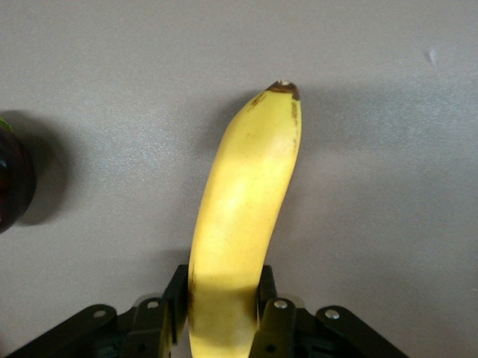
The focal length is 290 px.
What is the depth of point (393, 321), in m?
0.171
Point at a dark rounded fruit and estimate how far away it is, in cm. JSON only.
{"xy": [17, 171], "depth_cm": 12.8}
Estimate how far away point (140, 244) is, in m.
0.165
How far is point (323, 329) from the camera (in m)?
0.105
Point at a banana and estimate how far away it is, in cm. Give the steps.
Position in the image: (255, 162)
Edge pixels: (199, 210), (274, 227)
Size in the image = √((274 − 199)² + (227 − 210)²) = 77 px
Physical size ≈ 3.5 cm
Distance = focal length × physical size / size in the image = 290 × 3.5 / 77 = 13.2 cm
